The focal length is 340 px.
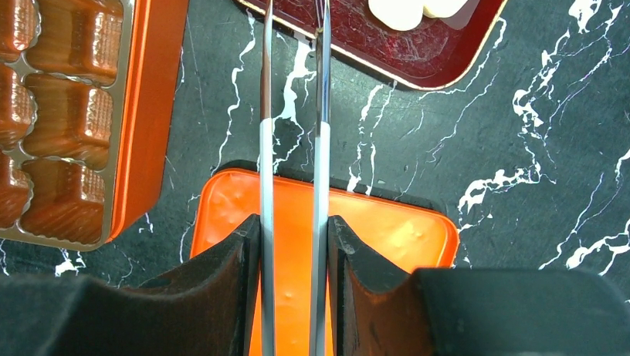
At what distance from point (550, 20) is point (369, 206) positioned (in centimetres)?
17.2

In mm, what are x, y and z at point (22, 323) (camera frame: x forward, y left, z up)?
(30, 27, -13)

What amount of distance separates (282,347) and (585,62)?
12.10 inches

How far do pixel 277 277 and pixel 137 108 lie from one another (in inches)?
6.02

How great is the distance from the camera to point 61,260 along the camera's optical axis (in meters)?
0.245

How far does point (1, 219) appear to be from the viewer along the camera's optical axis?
180 millimetres

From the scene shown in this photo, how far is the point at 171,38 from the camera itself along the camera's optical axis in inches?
7.70

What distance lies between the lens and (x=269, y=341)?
0.420 ft

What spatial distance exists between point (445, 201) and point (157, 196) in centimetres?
20.9

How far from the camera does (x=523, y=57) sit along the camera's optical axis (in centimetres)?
22.7

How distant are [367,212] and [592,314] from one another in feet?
0.700

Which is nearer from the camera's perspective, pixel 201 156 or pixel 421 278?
pixel 421 278

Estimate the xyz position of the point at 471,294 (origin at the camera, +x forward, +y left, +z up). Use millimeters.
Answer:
(32, -15, -11)

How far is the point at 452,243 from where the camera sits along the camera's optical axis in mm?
247

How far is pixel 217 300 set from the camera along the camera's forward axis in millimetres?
69

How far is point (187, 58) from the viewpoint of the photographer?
0.710 feet

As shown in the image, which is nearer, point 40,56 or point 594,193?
point 40,56

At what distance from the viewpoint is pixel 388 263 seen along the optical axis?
0.089 meters

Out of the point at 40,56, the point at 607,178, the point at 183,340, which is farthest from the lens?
the point at 607,178

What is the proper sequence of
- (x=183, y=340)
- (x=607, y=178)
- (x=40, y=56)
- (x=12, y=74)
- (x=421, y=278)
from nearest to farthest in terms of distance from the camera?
1. (x=421, y=278)
2. (x=183, y=340)
3. (x=40, y=56)
4. (x=12, y=74)
5. (x=607, y=178)

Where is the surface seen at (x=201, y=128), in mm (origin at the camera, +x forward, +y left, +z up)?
(228, 78, 34)

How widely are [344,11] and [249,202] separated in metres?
0.142
